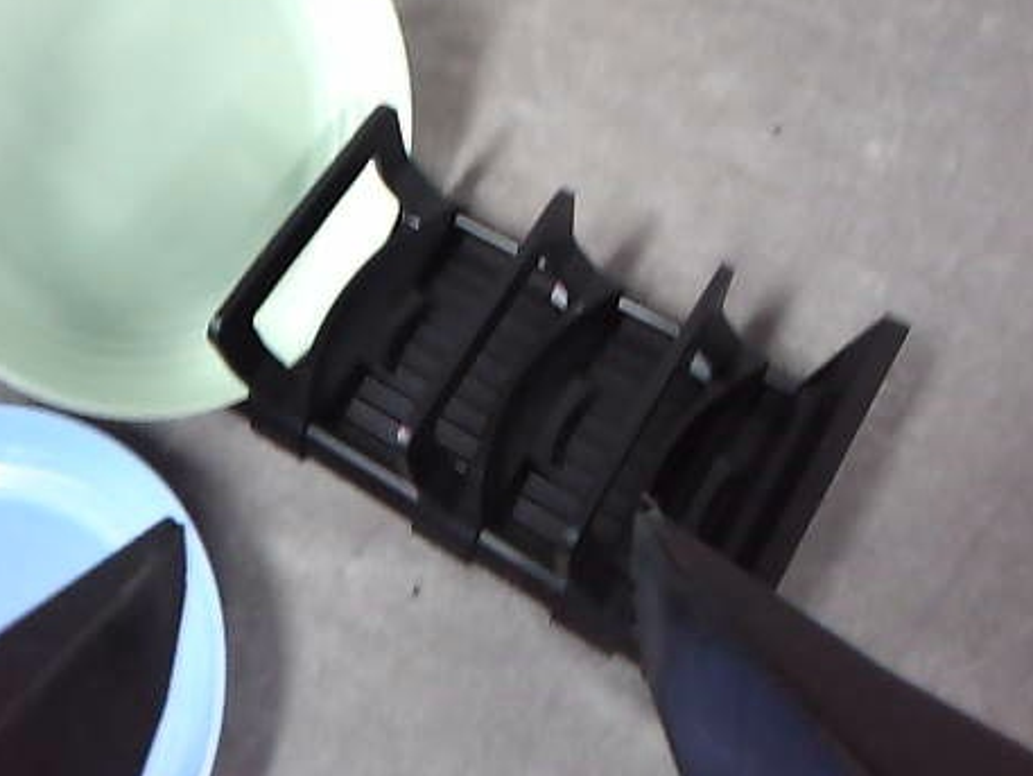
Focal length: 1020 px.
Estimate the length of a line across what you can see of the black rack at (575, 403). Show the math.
True size ≈ 18.1 cm
Opposite edges: (273, 238), (810, 514)
Apparent size = sqrt((810 - 273)^2 + (514 - 238)^2) = 604 px
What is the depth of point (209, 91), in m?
0.37
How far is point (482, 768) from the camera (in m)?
0.33
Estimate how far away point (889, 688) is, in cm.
8.1
